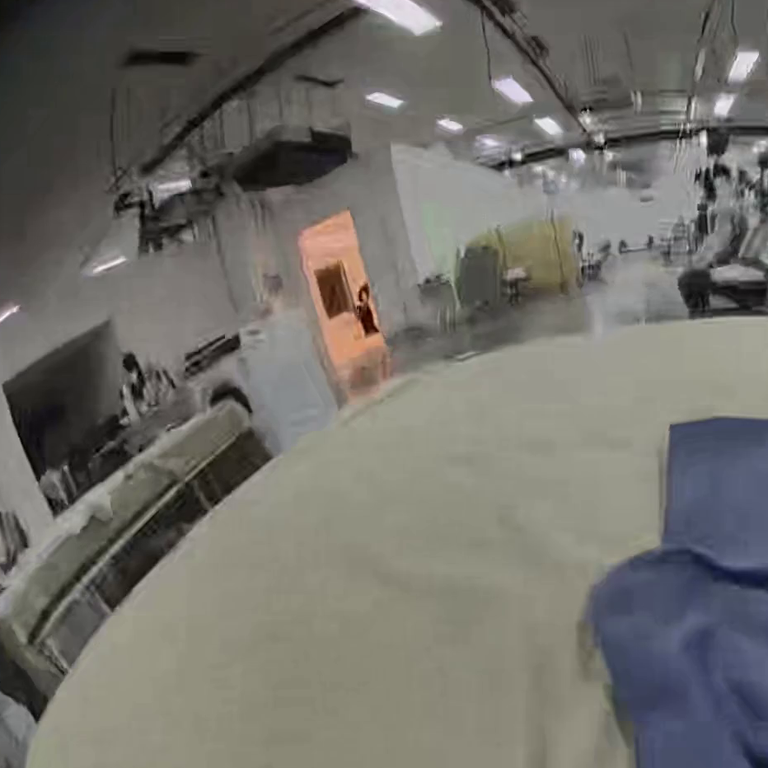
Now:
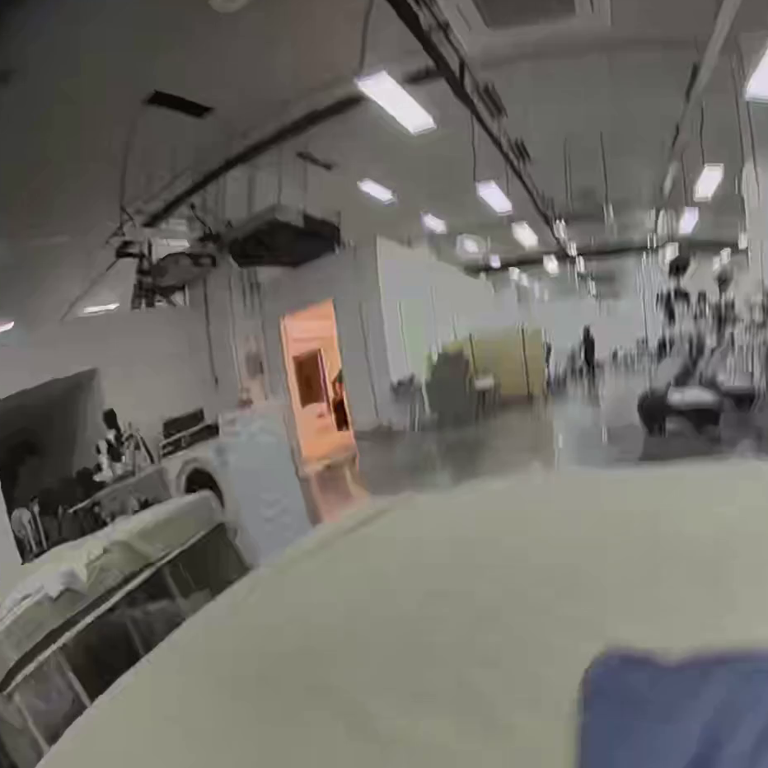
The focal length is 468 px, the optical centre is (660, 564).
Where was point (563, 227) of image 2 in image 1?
[588, 116]
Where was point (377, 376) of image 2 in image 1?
[403, 278]
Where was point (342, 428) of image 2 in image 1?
[370, 332]
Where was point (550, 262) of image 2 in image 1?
[576, 153]
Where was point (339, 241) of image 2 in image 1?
[350, 153]
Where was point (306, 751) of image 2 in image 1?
[311, 612]
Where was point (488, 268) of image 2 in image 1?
[511, 162]
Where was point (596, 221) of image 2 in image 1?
[623, 108]
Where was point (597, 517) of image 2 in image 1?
[650, 360]
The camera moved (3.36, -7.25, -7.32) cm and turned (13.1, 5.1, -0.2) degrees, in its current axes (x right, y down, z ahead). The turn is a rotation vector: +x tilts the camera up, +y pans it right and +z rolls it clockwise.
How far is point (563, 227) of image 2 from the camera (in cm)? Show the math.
Same point in image 1: (588, 116)
Lens distortion: too large to triangulate
Estimated depth ≈ 644.4 cm
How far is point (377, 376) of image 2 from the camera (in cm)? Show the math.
Same point in image 1: (403, 278)
Lens distortion: too large to triangulate
Estimated depth ≈ 562.0 cm
